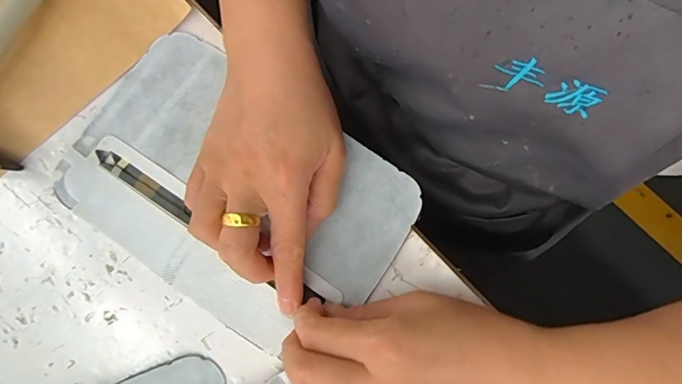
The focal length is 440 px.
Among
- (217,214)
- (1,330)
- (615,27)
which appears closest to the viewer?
(615,27)

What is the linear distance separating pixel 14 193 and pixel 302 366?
8.20 inches

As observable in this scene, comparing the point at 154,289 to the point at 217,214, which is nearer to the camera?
the point at 217,214

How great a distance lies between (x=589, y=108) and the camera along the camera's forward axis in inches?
6.40

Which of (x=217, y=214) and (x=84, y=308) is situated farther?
(x=84, y=308)

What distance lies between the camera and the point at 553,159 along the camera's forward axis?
0.687 ft

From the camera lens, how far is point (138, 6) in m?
0.290

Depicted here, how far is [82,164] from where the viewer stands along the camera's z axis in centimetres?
26.7

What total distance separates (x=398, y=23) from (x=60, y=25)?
231mm

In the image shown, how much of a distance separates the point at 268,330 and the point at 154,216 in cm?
9.6

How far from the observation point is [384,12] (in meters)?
0.196

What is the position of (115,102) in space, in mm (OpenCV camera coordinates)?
(-141, -56, 276)

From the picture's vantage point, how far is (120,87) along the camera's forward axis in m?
0.276

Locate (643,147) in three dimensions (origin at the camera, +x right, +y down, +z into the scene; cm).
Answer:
(11.3, -1.7, 16.5)

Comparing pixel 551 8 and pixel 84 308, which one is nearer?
pixel 551 8

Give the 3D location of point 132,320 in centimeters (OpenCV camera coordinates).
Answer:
(-12.0, 7.4, 25.5)

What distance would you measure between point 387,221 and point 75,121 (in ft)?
0.671

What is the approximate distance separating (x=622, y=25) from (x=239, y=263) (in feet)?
0.602

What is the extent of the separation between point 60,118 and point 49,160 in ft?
0.090

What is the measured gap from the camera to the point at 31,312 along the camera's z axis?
256 mm

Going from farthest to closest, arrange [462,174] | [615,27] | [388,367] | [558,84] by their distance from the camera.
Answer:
[462,174], [388,367], [558,84], [615,27]

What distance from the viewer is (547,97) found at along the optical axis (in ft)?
0.546

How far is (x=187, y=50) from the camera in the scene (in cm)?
28.3
